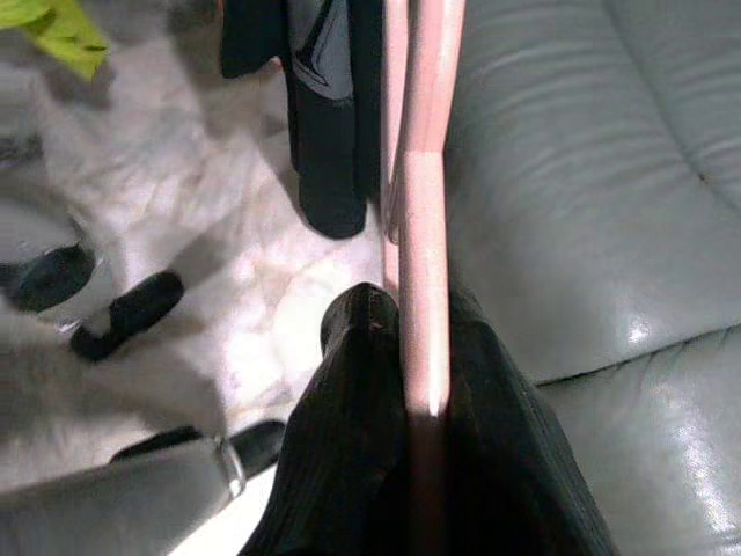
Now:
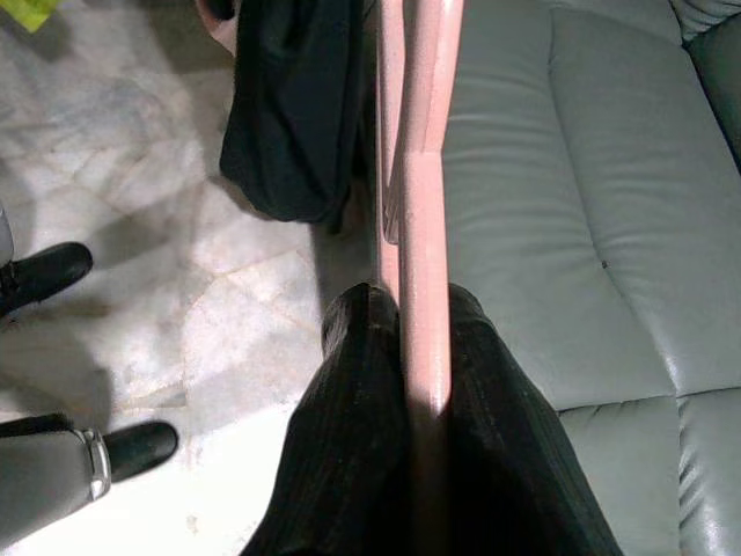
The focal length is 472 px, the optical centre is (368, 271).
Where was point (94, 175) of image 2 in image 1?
[163, 203]
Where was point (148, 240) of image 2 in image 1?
[224, 253]
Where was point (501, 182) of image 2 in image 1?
[569, 114]
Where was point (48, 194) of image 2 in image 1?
[129, 229]
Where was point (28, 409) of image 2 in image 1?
[156, 427]
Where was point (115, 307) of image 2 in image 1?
[209, 322]
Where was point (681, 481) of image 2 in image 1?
out of view
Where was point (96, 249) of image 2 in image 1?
[182, 272]
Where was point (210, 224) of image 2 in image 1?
[275, 226]
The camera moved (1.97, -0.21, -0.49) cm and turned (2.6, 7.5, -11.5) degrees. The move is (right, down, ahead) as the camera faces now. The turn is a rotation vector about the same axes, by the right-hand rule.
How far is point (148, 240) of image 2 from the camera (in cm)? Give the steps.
Match in image 1: (224, 253)
Lens distortion: small
Corrected for the turn = (224, 253) rotated by (-2.6, -7.5, 11.5) degrees = (159, 238)
Disparity in x = 159 - 148 = 11 px
Pixels from centre = 159 - 368 = -209 px
Depth = (focal length × move right - pixels from centre × move ahead) / disparity = (472 × 1.97 - (-209) × (-0.49)) / 11 = (929.84 - 102.41) / 11 = 827.43 / 11 = 75.2 cm
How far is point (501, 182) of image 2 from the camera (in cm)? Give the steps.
Match in image 1: (569, 114)
Lens distortion: small
Corrected for the turn = (569, 114) rotated by (-2.6, -7.5, 11.5) degrees = (521, 179)
Disparity in x = 521 - 501 = 20 px
Pixels from centre = 521 - 368 = 153 px
Depth = (focal length × move right - pixels from centre × move ahead) / disparity = (472 × 1.97 - 153 × (-0.49)) / 20 = (929.84 - (-74.97)) / 20 = 1004.81 / 20 = 50.2 cm
